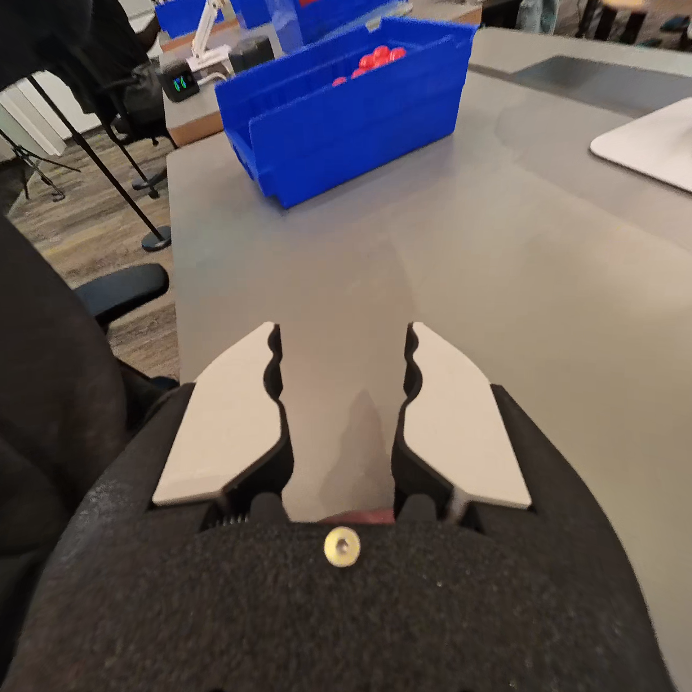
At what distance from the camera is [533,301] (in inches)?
9.15

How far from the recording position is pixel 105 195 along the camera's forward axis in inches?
99.31

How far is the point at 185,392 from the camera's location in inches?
3.40

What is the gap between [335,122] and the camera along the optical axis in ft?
1.080

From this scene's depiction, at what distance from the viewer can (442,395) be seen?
86mm

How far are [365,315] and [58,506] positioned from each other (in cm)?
28.0

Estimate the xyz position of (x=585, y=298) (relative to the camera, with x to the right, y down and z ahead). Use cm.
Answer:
(18.5, -3.7, 22.4)

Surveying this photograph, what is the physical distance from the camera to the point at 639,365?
0.189 meters

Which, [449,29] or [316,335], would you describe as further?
[449,29]

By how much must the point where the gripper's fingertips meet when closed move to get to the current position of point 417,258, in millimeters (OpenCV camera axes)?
(71, -77, 143)

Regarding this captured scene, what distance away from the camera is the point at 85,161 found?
321.4cm

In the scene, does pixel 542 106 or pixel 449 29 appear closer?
pixel 449 29

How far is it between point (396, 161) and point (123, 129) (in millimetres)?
2243

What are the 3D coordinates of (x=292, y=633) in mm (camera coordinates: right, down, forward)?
(-7, 40, 40)

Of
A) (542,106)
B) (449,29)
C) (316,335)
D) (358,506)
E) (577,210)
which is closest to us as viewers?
(358,506)

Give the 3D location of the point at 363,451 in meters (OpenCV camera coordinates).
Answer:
(0.012, 0.070, 0.193)

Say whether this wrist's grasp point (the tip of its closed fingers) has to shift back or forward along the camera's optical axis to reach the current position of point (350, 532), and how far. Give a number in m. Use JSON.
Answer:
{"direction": "back", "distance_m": 0.092}

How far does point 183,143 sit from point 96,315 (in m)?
0.483

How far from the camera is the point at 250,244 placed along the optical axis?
355 mm

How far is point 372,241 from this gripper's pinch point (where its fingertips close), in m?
0.201

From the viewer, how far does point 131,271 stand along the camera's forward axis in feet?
1.304

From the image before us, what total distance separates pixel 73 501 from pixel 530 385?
35.4 centimetres

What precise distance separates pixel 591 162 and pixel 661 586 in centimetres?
37.9

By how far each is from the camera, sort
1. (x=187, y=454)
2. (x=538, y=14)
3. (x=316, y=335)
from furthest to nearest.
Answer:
(x=538, y=14) → (x=316, y=335) → (x=187, y=454)

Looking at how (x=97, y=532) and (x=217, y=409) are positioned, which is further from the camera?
(x=217, y=409)

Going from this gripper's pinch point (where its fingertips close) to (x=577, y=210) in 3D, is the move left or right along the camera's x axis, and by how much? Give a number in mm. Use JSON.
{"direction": "right", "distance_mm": 222}

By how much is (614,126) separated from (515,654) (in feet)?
1.702
